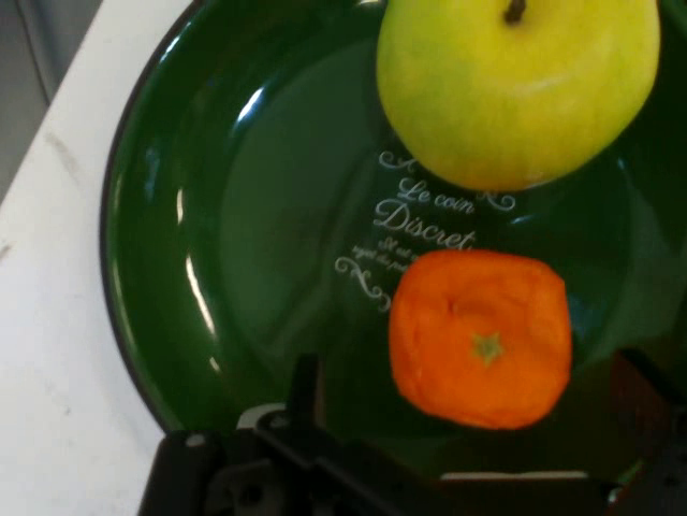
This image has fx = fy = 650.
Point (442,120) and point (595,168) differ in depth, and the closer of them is point (442,120).
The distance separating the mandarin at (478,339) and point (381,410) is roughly seven centimetres.
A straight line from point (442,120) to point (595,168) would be eight centimetres long.
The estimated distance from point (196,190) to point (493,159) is twelve centimetres.
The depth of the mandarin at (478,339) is nineteen centimetres.
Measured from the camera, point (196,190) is twenty-six centimetres away.
